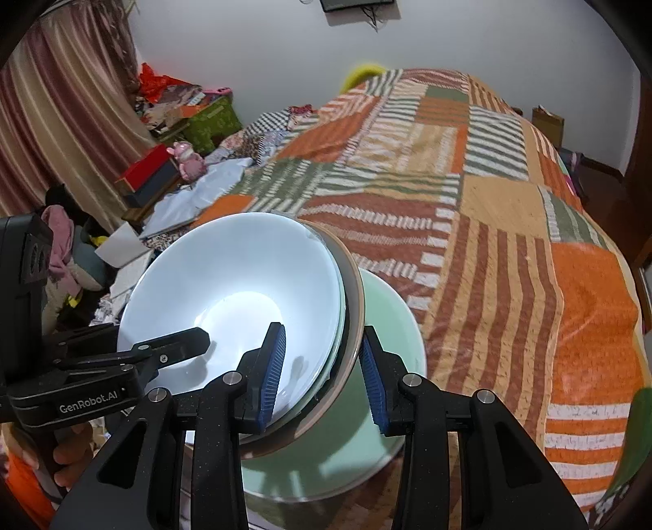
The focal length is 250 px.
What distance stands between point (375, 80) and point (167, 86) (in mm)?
1805

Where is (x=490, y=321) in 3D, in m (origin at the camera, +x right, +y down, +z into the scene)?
(0.131, 0.038, 0.158)

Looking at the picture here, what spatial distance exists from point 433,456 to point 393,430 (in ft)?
0.065

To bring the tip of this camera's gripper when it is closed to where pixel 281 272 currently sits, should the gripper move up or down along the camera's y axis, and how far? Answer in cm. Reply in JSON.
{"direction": "up", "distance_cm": 3.5}

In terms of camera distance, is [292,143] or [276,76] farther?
[276,76]

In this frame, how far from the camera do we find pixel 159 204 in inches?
33.18

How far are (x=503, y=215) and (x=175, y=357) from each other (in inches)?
13.18

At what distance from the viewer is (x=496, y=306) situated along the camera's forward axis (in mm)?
161

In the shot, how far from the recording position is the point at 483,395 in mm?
62

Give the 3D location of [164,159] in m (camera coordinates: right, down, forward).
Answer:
(-0.733, -0.528, 0.944)

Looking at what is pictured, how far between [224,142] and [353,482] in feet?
4.440

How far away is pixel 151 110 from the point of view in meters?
1.285

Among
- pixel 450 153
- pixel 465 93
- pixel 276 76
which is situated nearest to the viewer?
pixel 450 153

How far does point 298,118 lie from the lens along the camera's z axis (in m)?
0.922

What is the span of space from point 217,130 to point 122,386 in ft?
5.731

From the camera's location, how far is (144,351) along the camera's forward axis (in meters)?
0.106

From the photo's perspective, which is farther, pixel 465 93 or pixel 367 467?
pixel 465 93

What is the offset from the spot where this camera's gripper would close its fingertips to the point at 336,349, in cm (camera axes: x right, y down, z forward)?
(0.6, -0.5, -3.3)

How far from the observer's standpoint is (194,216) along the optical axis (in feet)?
2.242

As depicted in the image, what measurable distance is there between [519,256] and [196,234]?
0.955 ft

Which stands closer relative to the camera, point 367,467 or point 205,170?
point 367,467

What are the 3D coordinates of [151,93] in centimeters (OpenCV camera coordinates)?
(-129.6, -137.2, 125.3)

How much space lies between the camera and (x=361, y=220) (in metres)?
0.281

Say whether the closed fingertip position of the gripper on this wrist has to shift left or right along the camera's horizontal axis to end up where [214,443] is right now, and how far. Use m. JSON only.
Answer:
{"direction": "left", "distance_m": 0.027}

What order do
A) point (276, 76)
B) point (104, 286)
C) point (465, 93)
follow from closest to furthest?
1. point (465, 93)
2. point (104, 286)
3. point (276, 76)

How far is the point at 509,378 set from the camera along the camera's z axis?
129 millimetres

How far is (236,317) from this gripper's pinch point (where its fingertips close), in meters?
0.068
